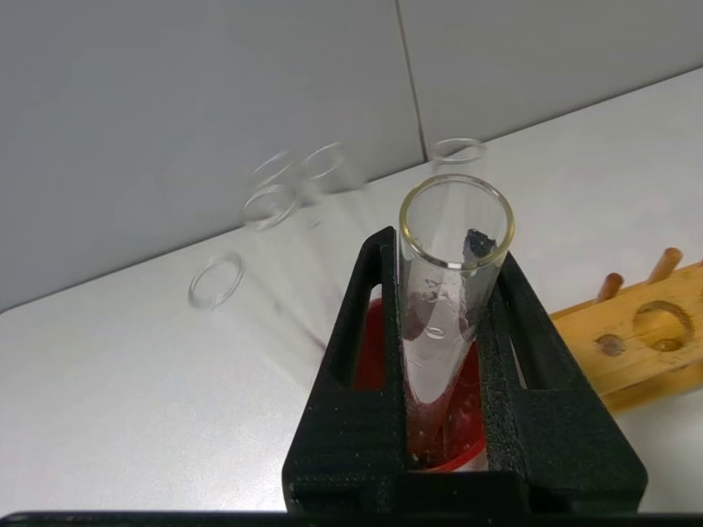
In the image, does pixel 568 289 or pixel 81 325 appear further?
pixel 81 325

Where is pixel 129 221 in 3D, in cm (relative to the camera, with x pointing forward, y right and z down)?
(36.0, -16.1, -3.1)

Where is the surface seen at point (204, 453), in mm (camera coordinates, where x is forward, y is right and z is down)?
(303, -91, 118)

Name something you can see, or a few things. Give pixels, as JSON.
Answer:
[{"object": "red cup", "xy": [370, 345]}, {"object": "clear test tube", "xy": [450, 292]}]

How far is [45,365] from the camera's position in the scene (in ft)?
1.225

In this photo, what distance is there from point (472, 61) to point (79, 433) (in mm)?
362

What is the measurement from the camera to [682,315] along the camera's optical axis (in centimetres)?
18.3

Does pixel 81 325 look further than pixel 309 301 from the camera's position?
Yes

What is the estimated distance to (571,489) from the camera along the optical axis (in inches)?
2.44

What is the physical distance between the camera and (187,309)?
1.186 ft

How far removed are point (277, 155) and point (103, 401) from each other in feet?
0.688

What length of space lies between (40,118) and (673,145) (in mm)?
404

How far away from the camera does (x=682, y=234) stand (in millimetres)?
283

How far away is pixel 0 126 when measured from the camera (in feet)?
0.910

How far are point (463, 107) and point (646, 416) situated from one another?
0.747ft

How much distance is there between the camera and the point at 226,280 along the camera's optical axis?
365 millimetres

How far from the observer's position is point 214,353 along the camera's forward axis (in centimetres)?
33.6

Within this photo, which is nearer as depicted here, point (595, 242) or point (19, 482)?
point (595, 242)
